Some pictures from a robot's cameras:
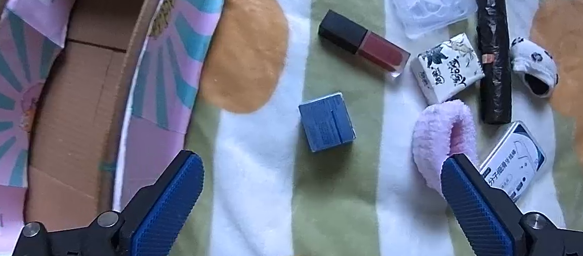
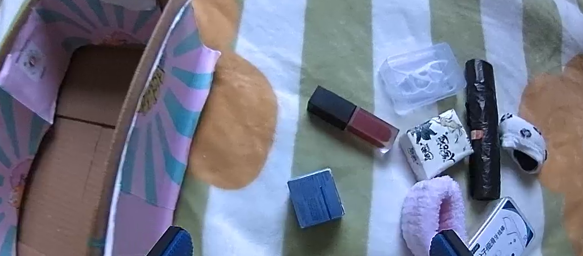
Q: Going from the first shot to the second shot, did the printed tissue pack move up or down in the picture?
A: down
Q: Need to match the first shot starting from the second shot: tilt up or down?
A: down
